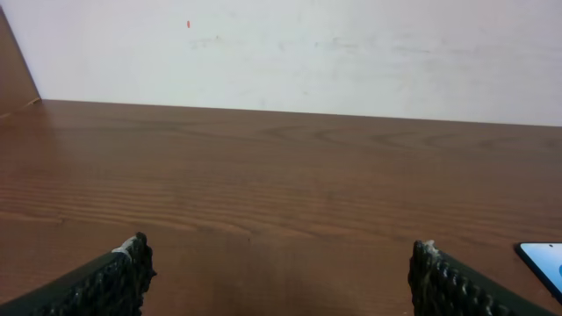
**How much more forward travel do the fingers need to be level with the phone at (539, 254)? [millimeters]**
152 millimeters

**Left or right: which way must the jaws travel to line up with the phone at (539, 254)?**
Right

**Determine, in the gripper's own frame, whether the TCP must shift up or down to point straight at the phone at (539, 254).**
Down

